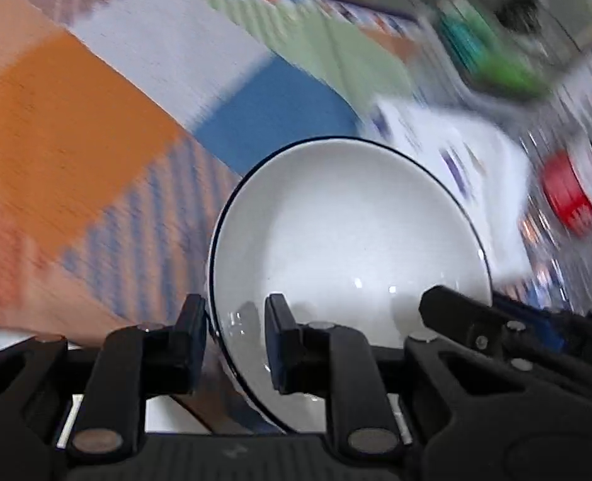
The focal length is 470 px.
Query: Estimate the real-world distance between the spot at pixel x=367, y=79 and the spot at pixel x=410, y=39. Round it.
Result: 12 cm
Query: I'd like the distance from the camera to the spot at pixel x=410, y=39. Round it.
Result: 47 cm
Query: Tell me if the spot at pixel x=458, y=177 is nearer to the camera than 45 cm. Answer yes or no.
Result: yes
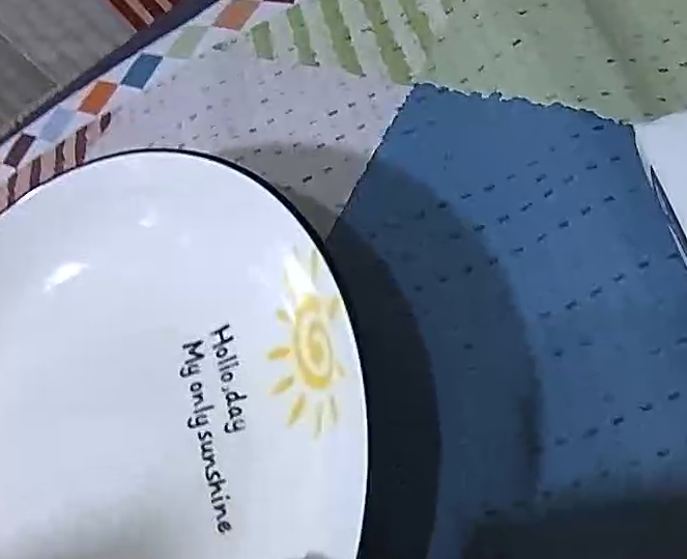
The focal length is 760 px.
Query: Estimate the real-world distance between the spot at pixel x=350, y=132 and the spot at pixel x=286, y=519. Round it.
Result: 12 cm
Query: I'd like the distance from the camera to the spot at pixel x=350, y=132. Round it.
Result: 23 cm
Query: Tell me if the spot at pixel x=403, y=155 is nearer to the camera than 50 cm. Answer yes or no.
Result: yes
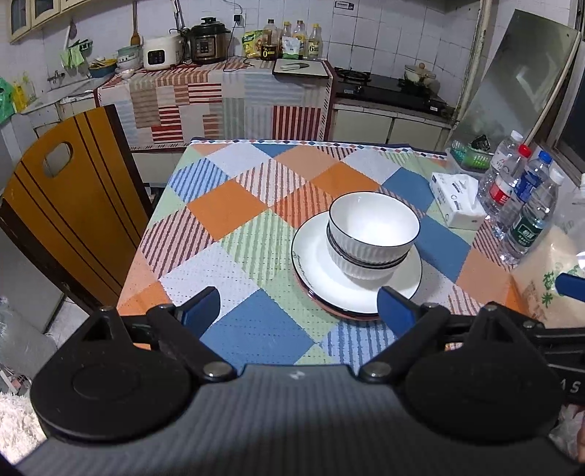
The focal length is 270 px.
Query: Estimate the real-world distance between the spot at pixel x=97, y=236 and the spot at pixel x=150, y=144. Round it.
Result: 111 cm
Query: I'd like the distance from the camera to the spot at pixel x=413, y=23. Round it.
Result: 129 cm
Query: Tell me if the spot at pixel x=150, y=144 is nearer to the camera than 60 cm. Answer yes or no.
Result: no
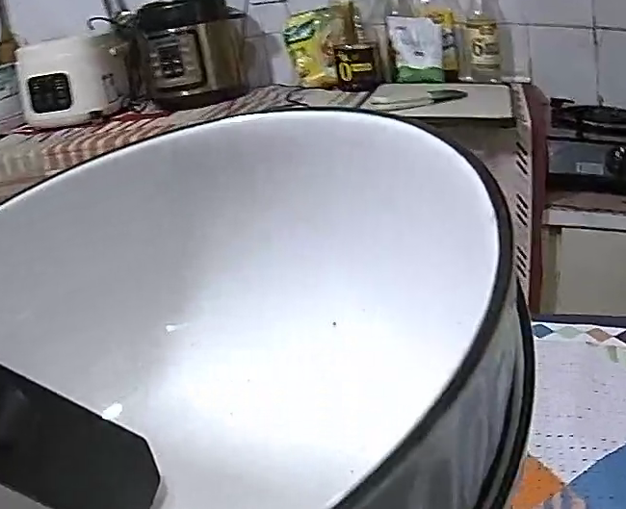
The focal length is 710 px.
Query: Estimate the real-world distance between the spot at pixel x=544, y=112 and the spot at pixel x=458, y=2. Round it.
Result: 36 cm
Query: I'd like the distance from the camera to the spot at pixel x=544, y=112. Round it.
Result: 130 cm
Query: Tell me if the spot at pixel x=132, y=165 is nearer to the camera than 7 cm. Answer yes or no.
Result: no
